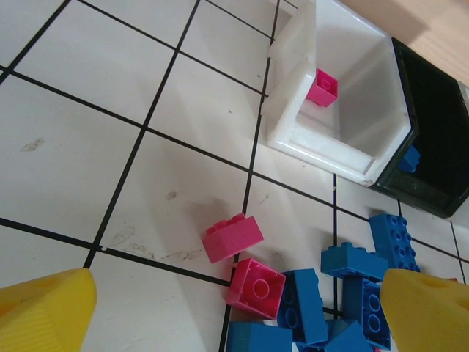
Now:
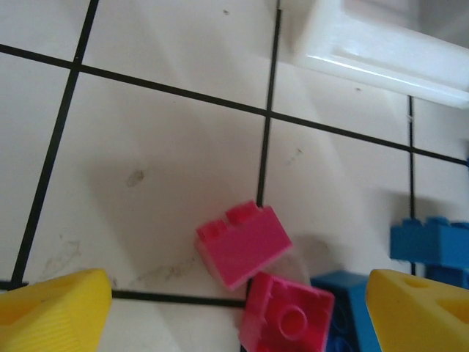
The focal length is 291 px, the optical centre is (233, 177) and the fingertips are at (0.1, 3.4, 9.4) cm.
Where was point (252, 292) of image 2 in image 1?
[236, 273]
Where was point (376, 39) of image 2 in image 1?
[314, 139]
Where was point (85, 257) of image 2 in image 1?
[137, 237]
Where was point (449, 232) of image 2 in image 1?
[353, 250]
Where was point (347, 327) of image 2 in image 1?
[293, 297]
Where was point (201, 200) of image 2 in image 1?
[208, 215]
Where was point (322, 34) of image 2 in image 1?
[284, 131]
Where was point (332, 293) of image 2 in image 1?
[284, 275]
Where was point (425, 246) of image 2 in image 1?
[339, 259]
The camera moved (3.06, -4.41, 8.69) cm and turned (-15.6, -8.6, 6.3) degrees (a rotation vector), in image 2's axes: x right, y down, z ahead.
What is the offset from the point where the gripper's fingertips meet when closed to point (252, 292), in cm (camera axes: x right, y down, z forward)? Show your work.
In image 1: (236, 273)
Lens distortion: small
Corrected for the turn = (236, 273) rotated by (15.6, 8.6, -6.3) degrees = (285, 188)
Shift in y = 188 - 292 = -104 px
Pixels from centre = 188 - 177 = 11 px
Depth = (focal length * move down - pixels from centre * move ahead) / shift = (291 * (-4.41) - 11 * 8.69) / (-104) = (-1283.31 - 95.59) / (-104) = -1378.9 / (-104) = 13.3 cm
Right of the camera = (x - centre x) * depth / focal length = (252 - 233) * 13.3 / 291 = 0.9 cm
Down from the camera = (y - centre y) * depth / focal length = (292 - 177) * 13.3 / 291 = 5.3 cm
From the fingertips = (right, down, depth) - fingertips = (0.9, 5.3, 13.3) - (0.1, 3.4, 9.4) = (0.8, 1.9, 3.9) cm
If I closed now, would that point be between the fingertips? no
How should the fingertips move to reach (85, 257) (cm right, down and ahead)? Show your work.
In image 1: (137, 237)
Lens distortion: small
Corrected for the turn = (137, 237) rotated by (15.6, 8.6, -6.3) degrees = (188, 163)
Shift in x = 188 - 85 = 103 px
Pixels from centre = 188 - 233 = -45 px
Depth = (focal length * move right - pixels from centre * move ahead) / shift = (291 * 3.06 - (-45) * 8.69) / 103 = (890.46 - (-391.05)) / 103 = 1281.51 / 103 = 12.4 cm
Right of the camera = (x - centre x) * depth / focal length = (85 - 233) * 12.4 / 291 = -6.3 cm
Down from the camera = (y - centre y) * depth / focal length = (257 - 177) * 12.4 / 291 = 3.4 cm
From the fingertips = (right, down, depth) - fingertips = (-6.3, 3.4, 12.4) - (0.1, 3.4, 9.4) = (-6.4, 0.0, 3.0) cm
If I closed now, would that point be between the fingertips? no
